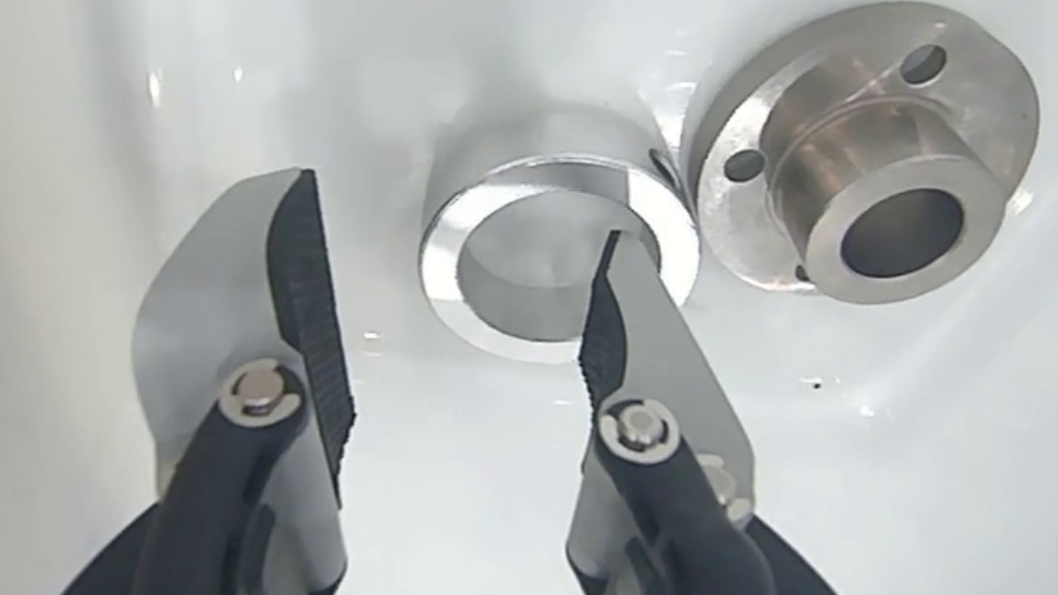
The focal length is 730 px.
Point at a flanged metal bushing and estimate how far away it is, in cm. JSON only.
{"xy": [866, 165], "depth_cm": 10.5}
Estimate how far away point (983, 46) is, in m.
0.107
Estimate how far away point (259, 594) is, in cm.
7.5
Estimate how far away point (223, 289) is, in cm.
10.2
